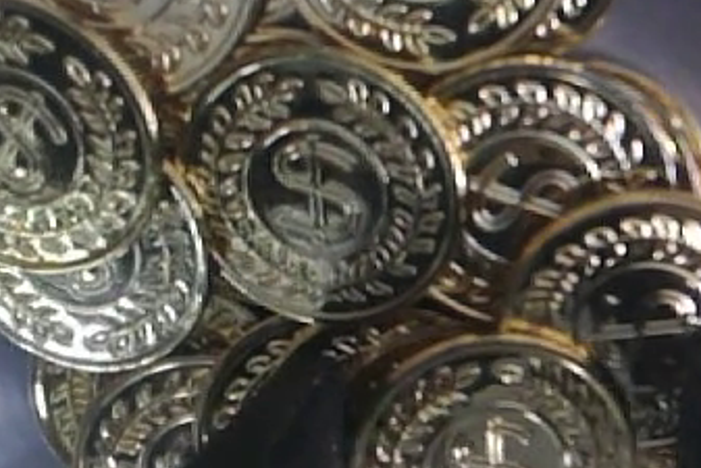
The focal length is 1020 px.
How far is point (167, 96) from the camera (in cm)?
11.4
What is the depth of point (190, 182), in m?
0.117
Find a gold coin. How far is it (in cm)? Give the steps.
Position in the image: (325, 173)
Endpoints: (283, 53), (374, 312)
Size in pixels = √((374 - 283)² + (312 - 53)²) = 275 px
Actual size ≈ 3.2 cm
Depth = focal length × actual size / size in pixels = 1020 × 3.2 / 275 = 11.9 cm
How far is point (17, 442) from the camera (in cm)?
13.7
